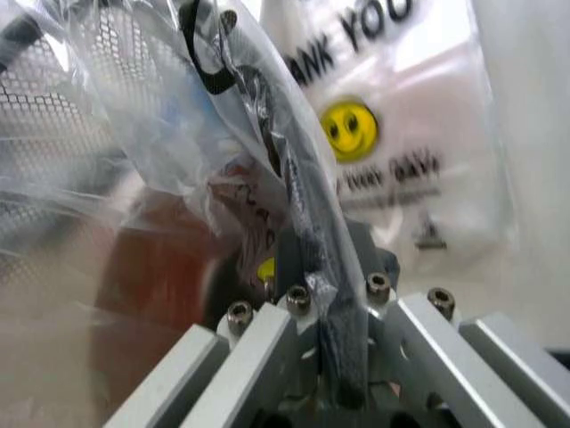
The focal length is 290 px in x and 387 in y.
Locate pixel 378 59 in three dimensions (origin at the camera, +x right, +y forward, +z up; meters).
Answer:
(0.110, 0.328, 0.133)

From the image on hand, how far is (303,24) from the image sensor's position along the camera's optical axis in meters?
0.39

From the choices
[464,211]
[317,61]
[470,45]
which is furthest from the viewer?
[317,61]

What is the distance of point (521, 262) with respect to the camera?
0.37m

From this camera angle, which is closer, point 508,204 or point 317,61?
point 508,204

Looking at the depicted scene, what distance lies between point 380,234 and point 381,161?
86 millimetres

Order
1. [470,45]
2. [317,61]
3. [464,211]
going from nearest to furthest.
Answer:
1. [470,45]
2. [464,211]
3. [317,61]

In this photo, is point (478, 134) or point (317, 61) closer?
point (478, 134)

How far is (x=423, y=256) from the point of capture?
372 mm

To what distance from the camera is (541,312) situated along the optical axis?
0.38 metres

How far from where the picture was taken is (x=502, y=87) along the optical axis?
1.036 ft

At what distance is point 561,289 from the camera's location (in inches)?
14.03

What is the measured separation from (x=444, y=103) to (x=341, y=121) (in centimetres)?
13.2

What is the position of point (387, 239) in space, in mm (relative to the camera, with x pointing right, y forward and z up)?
(150, 408, -25)

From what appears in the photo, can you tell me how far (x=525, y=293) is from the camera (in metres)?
0.38

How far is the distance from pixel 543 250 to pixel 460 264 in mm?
110

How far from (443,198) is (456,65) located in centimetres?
10.9

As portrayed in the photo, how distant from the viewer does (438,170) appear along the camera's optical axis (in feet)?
1.07

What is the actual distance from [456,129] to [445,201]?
2.55 inches

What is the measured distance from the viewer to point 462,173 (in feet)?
1.02

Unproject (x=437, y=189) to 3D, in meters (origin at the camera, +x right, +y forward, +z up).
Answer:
(0.181, 0.334, 0.023)

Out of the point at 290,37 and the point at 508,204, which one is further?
the point at 290,37

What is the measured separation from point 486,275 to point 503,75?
0.548ft
